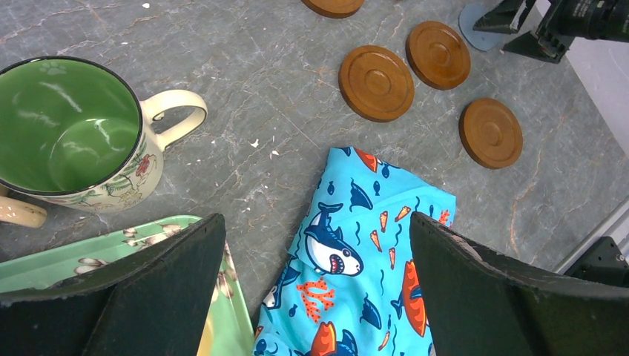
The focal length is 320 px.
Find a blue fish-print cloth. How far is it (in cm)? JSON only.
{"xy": [341, 309], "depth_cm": 32.9}
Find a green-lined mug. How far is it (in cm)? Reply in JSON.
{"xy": [81, 146], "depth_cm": 30.8}
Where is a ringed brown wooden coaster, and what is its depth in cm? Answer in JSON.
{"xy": [438, 53], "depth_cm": 48.0}
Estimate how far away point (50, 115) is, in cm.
26.1
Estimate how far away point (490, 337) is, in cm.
7.8
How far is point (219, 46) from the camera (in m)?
0.383
